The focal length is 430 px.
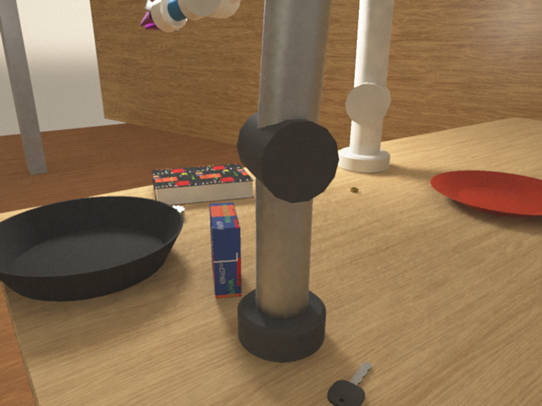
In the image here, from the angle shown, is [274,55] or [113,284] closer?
[274,55]

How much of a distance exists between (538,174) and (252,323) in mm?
838

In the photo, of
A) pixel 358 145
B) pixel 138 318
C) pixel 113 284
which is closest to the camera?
pixel 138 318

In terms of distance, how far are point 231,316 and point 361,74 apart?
62.8cm

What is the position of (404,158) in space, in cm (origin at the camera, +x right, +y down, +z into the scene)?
(32.6, -10.9, 105.5)

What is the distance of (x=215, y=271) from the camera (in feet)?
1.523

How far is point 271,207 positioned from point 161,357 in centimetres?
17.3

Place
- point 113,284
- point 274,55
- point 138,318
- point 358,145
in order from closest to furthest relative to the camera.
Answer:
point 274,55, point 138,318, point 113,284, point 358,145

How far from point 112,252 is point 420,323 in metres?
0.389

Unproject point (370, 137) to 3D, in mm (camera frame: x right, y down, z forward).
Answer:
(213, -140, 926)

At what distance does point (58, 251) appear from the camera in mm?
571

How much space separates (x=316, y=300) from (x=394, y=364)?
88mm

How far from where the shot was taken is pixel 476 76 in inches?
102.74

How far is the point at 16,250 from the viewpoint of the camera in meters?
0.558

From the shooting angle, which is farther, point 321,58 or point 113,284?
point 113,284

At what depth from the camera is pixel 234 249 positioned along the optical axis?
18.07 inches

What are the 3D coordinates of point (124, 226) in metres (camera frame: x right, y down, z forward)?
(-0.219, 0.035, 0.644)

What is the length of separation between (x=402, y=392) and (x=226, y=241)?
21.8 centimetres

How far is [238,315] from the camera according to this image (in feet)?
1.301

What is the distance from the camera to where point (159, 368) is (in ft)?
1.233

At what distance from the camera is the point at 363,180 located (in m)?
0.888

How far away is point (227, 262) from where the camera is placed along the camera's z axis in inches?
18.23

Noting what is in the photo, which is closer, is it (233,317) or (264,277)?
(264,277)
